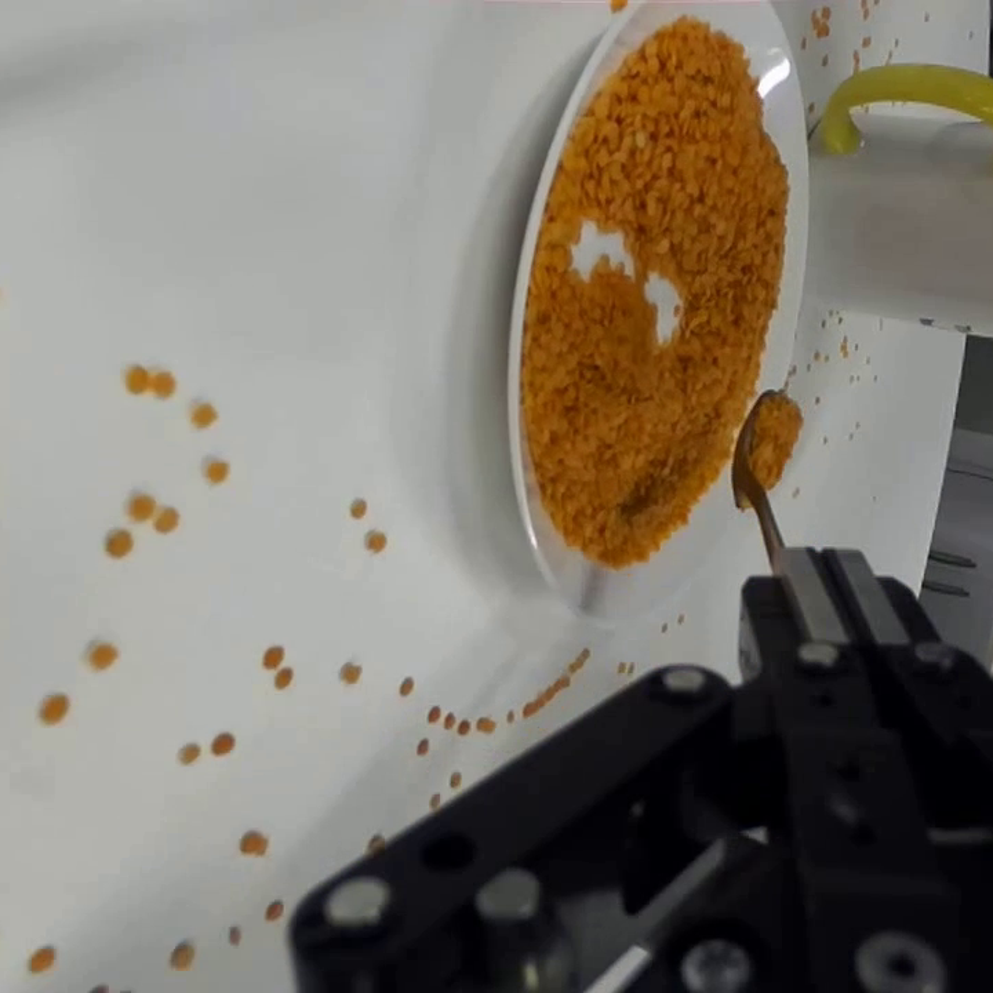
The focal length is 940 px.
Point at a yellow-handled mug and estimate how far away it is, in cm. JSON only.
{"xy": [941, 197], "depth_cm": 34.7}
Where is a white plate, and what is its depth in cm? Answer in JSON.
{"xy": [610, 595], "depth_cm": 28.4}
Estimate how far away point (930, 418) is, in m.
0.784
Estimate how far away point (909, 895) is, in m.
0.077
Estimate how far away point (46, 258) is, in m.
0.129
